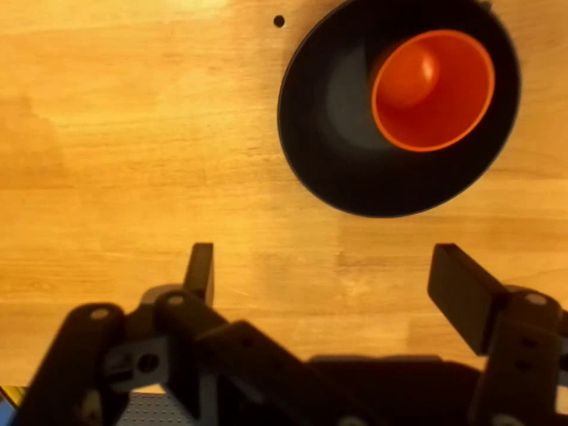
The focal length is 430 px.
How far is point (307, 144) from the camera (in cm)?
38.0
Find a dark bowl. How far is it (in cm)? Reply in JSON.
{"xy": [367, 183], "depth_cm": 38.8}
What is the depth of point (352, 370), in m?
0.093
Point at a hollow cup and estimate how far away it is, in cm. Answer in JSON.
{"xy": [447, 106], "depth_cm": 33.6}
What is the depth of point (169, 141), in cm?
42.8
